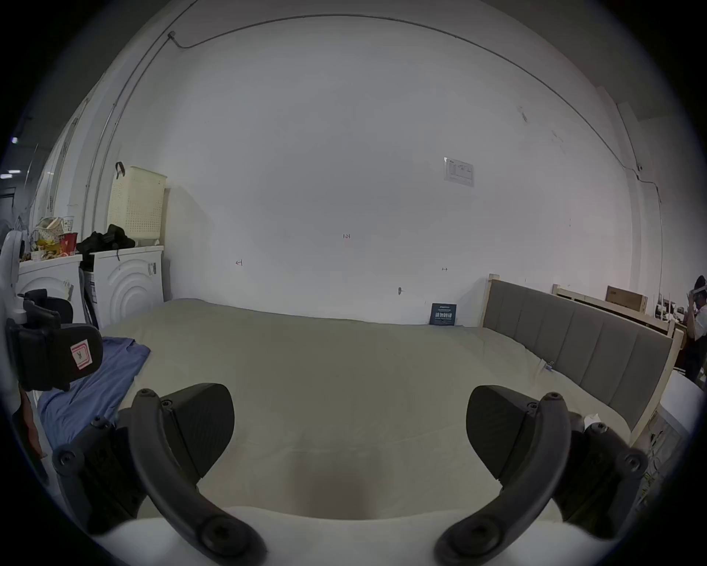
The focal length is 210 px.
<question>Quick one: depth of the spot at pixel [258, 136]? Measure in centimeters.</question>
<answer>103</answer>
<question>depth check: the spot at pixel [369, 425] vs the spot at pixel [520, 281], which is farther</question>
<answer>spot at pixel [520, 281]</answer>
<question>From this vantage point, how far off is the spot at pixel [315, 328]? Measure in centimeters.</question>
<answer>98</answer>
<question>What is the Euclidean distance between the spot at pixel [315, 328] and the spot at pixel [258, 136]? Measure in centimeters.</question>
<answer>122</answer>
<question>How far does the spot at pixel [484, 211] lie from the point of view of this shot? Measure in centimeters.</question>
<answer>114</answer>
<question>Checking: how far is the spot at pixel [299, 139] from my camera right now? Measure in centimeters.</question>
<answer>104</answer>
